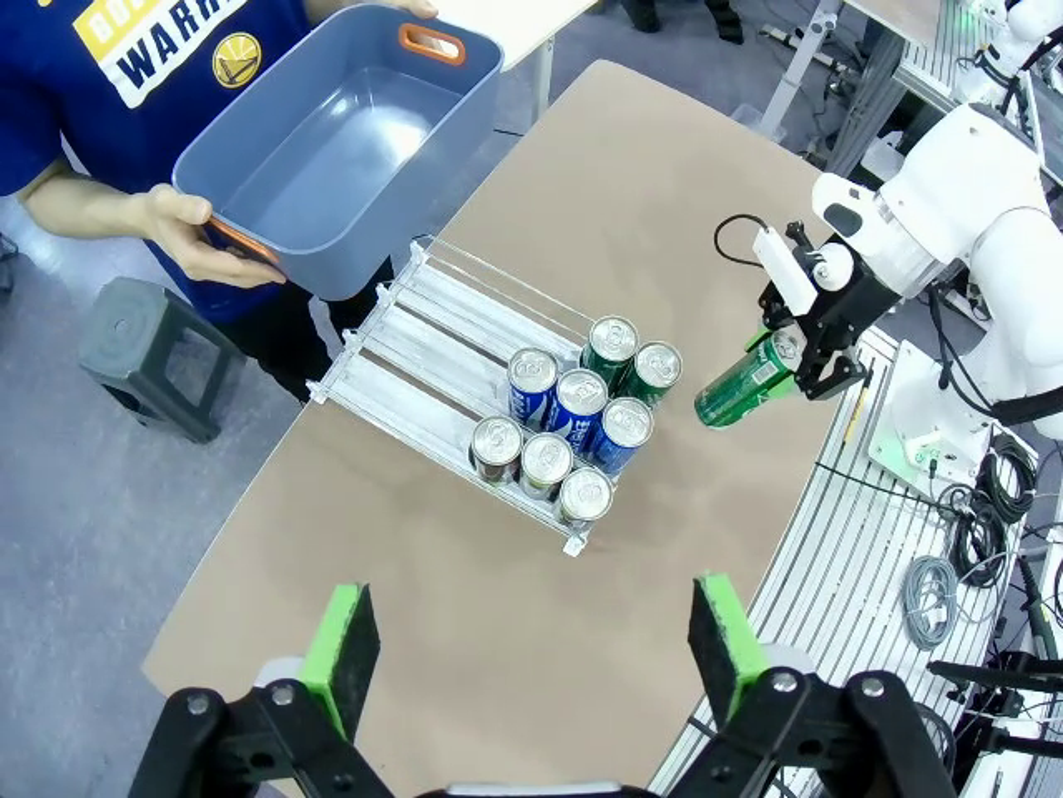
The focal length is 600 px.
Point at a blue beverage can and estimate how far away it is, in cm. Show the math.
Location: (533, 366)
Edge pixels: (510, 389), (553, 389)
Size in the image = 553 - 510 = 43 px
Actual size ≈ 4.4 cm
Depth = focal length * actual size / size in the image = 600 * 4.4 / 43 = 61.4 cm
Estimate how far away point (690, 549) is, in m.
0.689
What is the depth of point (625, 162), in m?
0.827
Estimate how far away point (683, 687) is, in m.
0.642
